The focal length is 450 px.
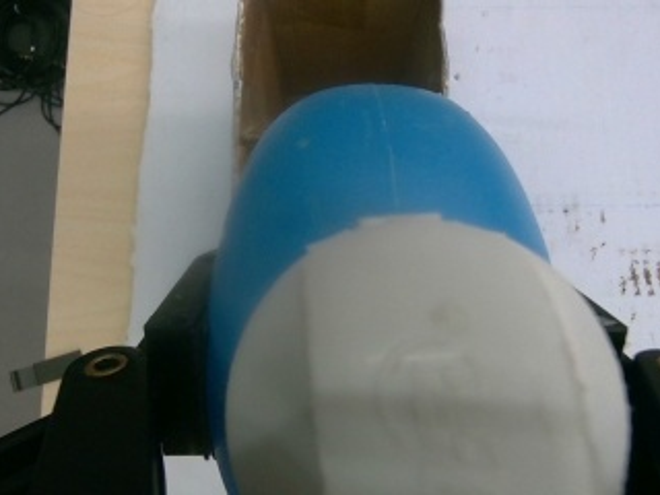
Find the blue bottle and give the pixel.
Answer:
(376, 207)

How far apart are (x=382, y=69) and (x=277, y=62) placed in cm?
7.8

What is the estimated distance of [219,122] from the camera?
39.9 centimetres

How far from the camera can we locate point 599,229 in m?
0.39

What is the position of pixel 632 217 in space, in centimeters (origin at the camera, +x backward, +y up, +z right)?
(-38.6, 2.6, 25.7)

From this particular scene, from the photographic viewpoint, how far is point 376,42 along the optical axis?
30.3cm

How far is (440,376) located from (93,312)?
0.41 m

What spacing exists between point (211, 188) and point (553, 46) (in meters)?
0.33

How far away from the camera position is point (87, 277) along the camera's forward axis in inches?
15.68

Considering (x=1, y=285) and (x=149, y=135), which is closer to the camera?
(x=149, y=135)

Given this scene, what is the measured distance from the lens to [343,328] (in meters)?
0.06

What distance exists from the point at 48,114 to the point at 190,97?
90.7 cm

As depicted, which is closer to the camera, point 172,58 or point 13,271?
point 172,58

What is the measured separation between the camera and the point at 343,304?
6.6cm

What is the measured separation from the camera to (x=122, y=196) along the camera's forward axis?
1.321ft

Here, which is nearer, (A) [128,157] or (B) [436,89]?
(B) [436,89]

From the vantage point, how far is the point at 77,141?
41.0 cm

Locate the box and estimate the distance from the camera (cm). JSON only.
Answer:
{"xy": [341, 48], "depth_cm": 31.3}

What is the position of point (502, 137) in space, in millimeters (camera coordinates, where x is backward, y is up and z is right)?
(-392, 96, 149)
